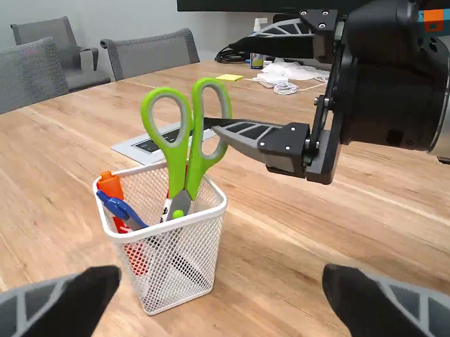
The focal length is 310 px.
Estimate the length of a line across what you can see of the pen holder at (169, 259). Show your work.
Actual size ~ 13.6 cm
Edge pixels: (146, 166), (198, 296)
Size in the image = sqrt((198 - 146)**2 + (296 - 166)**2) = 140 px
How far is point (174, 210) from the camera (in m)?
0.265
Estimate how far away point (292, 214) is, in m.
0.412
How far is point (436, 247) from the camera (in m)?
0.352
